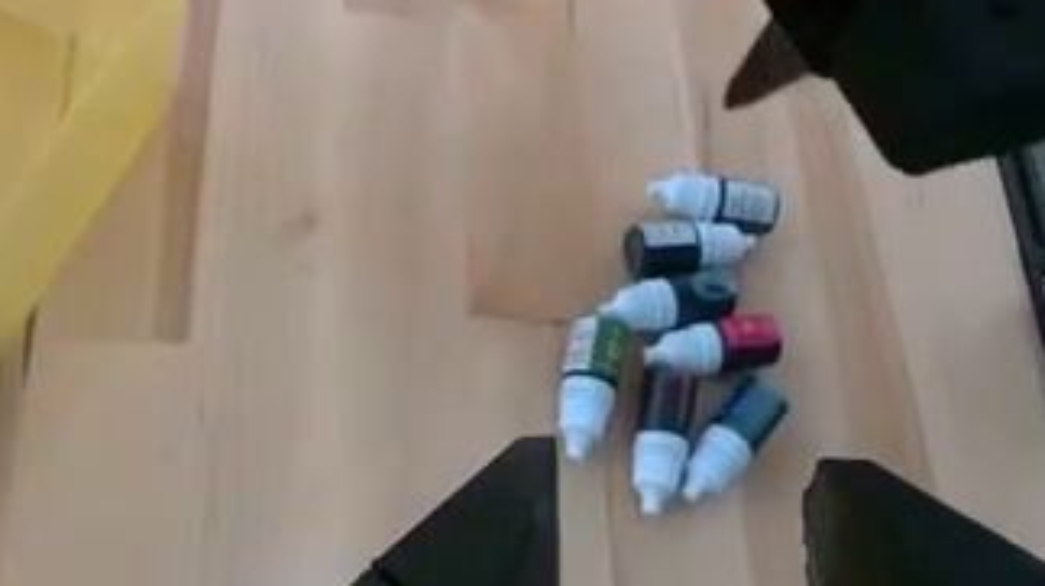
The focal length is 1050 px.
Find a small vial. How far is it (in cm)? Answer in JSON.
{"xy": [745, 422], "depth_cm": 34.6}
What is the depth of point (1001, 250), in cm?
43.0
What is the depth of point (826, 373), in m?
0.382
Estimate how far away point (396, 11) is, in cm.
39.3
